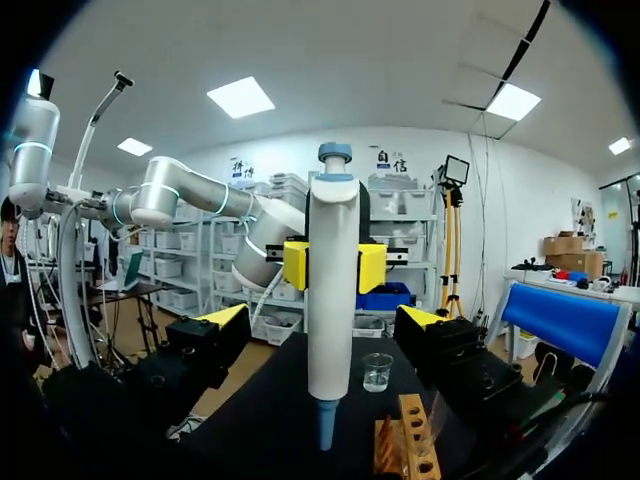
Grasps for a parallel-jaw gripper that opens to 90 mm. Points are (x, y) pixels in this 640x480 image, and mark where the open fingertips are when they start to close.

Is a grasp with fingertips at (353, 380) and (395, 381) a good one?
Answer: No

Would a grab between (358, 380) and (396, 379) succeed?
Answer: No

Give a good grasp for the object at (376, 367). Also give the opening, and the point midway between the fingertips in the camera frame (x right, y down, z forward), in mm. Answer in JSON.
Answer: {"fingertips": [[357, 368], [395, 370]], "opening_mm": 89, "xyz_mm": [118, 309, 396]}

